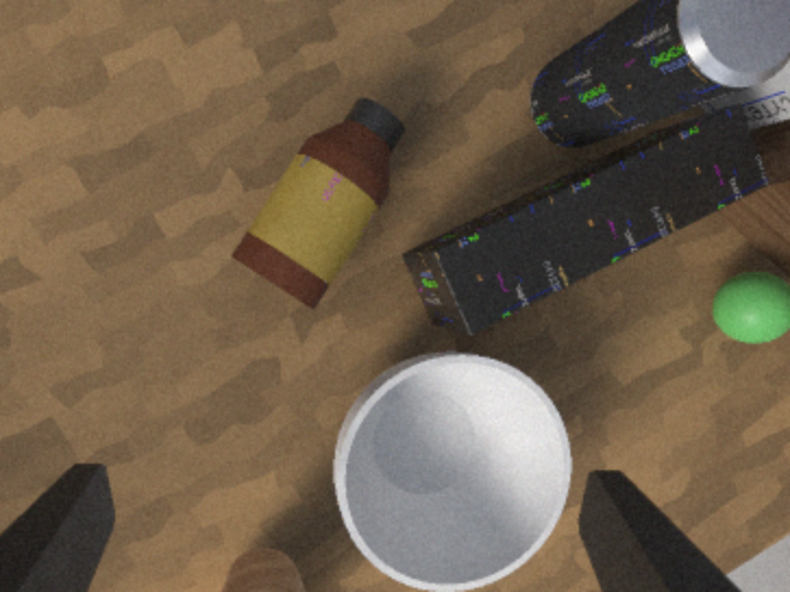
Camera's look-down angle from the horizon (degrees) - 76°
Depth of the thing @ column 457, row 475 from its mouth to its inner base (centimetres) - 6 cm
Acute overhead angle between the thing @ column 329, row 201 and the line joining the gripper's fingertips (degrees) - 57°
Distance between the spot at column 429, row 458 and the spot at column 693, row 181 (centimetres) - 20 cm
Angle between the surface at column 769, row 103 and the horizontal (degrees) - 90°
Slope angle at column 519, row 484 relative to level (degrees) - 67°
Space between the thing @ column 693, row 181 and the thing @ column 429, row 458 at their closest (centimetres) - 1 cm
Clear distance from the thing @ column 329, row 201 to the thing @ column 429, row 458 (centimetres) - 5 cm
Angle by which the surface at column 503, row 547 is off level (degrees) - 85°
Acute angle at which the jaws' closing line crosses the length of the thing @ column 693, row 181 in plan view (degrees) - 26°
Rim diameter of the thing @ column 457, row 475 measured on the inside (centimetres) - 11 cm
